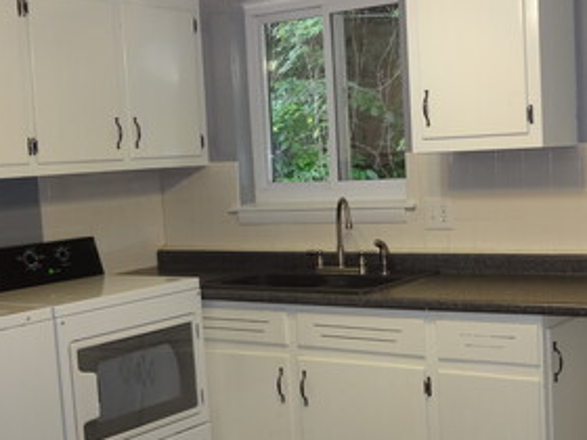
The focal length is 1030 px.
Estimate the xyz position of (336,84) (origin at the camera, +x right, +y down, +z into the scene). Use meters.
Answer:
(0.19, -0.58, 4.49)

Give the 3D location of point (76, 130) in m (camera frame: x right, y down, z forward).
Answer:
(-0.84, -0.34, 4.11)

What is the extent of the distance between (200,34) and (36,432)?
2021mm

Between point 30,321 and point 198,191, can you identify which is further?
point 198,191

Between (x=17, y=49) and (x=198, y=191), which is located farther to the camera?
(x=198, y=191)

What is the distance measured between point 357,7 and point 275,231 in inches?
40.3

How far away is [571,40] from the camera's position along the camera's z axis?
12.0 ft

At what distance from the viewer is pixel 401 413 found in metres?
3.49

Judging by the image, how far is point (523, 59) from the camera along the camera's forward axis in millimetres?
3464

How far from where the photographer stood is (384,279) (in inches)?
155

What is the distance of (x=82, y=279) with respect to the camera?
4.31 meters

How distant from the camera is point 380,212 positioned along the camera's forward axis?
4190 mm

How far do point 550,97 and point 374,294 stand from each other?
2.96 feet

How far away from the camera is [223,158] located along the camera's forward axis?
4735 mm

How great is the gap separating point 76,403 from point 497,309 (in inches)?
56.9

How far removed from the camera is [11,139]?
3.86 meters

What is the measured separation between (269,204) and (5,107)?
126 cm

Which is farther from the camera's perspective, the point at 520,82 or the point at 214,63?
the point at 214,63

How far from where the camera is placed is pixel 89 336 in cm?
358

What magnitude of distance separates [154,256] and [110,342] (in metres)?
1.26

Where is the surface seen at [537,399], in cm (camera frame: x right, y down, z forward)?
(77, 56, 318)
